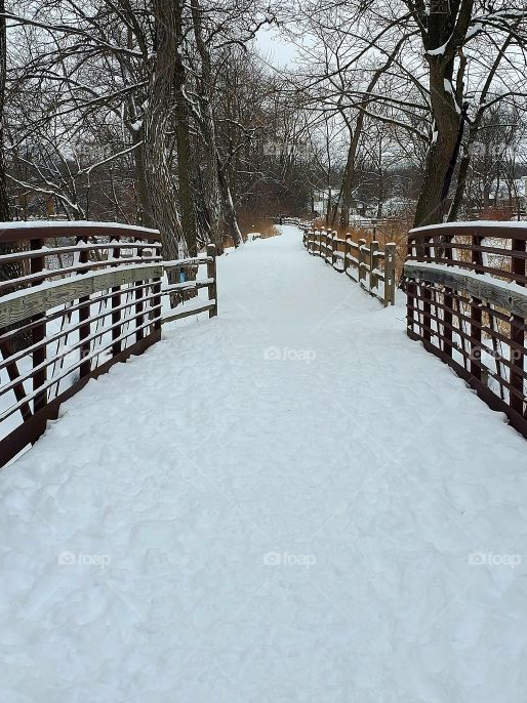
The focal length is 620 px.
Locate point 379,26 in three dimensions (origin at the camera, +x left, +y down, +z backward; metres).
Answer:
(-2.23, -6.26, -11.29)

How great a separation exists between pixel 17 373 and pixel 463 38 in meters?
8.82

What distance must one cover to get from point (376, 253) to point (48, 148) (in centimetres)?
711

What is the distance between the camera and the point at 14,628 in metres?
2.66

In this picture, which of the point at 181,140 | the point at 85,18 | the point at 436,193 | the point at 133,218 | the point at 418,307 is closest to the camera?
the point at 418,307

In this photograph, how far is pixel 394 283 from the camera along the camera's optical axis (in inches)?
449

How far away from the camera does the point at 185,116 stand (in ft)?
44.2

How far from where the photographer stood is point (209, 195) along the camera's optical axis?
2683 cm

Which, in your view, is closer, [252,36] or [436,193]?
[436,193]

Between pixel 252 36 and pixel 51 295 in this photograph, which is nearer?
pixel 51 295

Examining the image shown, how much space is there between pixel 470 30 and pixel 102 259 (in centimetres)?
773

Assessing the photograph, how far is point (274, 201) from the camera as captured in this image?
211ft

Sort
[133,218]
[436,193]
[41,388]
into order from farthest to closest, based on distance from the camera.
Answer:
[133,218], [436,193], [41,388]

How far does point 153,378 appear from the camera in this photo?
6.18 m

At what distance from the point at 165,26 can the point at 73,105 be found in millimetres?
2298

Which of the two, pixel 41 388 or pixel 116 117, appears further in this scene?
pixel 116 117

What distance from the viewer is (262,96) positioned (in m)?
12.9

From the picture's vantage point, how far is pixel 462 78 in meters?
12.0

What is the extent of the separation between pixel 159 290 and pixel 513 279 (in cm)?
487

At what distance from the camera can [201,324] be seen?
9.56 meters

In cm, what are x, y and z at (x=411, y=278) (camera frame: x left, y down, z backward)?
(-183, -93, -758)

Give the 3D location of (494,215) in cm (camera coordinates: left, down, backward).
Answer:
(-925, -551, -2426)

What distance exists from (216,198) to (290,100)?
12630mm
